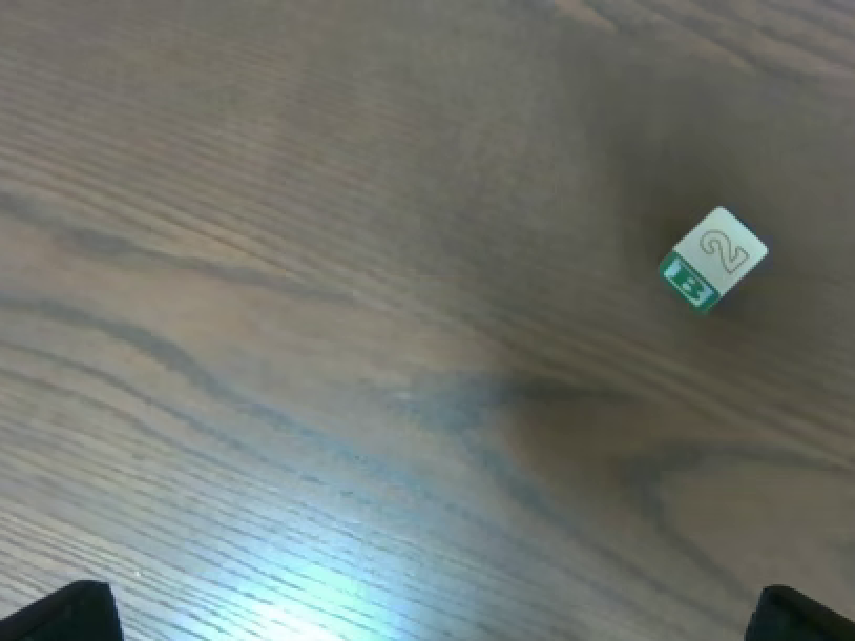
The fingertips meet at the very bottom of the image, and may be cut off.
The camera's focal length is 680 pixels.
On which side, left or right, of the fingers is the cube at x=721, y=251?
1. right 2. left
1.
